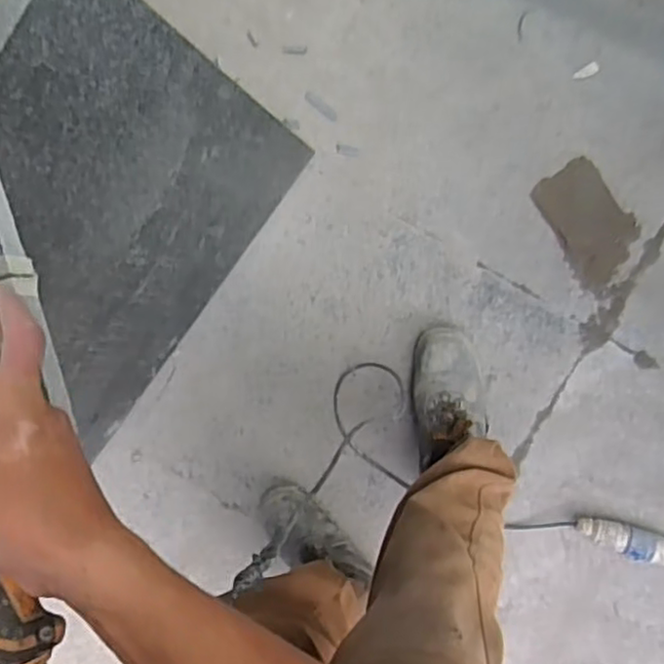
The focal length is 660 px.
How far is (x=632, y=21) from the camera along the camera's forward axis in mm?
1006

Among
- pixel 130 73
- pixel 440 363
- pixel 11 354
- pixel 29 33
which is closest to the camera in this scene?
pixel 11 354

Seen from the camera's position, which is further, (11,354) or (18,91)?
(18,91)

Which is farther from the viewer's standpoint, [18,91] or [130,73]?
[130,73]

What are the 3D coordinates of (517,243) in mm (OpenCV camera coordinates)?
(302, -142, 1062)

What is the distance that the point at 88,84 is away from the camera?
64.7cm

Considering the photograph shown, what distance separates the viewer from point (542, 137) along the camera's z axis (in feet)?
3.415

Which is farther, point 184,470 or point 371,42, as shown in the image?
point 184,470

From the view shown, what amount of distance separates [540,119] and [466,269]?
0.258m

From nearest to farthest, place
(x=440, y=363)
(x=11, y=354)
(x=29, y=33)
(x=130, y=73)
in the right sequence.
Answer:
1. (x=11, y=354)
2. (x=29, y=33)
3. (x=130, y=73)
4. (x=440, y=363)

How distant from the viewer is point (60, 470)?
12.10 inches

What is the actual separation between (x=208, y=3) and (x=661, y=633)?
127.8 centimetres

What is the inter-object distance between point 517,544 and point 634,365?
1.190 feet

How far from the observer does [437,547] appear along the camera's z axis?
67.2 cm

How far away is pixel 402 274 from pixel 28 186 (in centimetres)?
59.8

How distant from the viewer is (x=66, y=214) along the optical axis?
2.430 ft

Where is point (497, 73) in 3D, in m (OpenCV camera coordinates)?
(0.262, -0.402, 1.045)

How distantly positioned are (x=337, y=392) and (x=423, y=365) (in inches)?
6.71

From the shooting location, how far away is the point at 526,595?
1.103 meters

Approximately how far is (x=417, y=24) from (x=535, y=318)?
19.62 inches

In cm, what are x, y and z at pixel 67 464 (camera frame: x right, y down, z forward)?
(-12.2, 6.2, 31.2)

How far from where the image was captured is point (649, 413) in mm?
1044

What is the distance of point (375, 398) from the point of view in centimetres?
112.1
